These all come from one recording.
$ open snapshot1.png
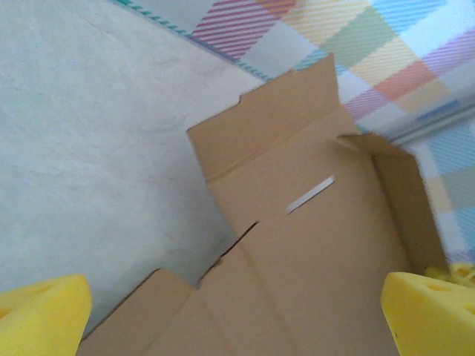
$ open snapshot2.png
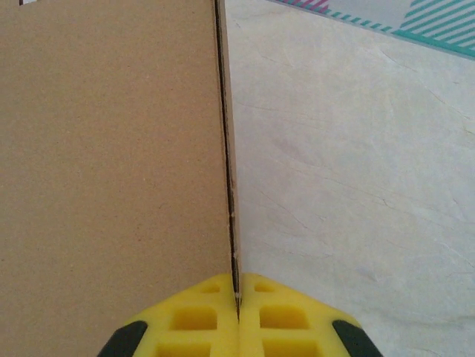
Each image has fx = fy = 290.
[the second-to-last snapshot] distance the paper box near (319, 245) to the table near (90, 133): 23.0 centimetres
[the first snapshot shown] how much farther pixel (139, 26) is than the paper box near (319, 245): 6.1 centimetres
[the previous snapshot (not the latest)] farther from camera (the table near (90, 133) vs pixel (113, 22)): pixel (113, 22)
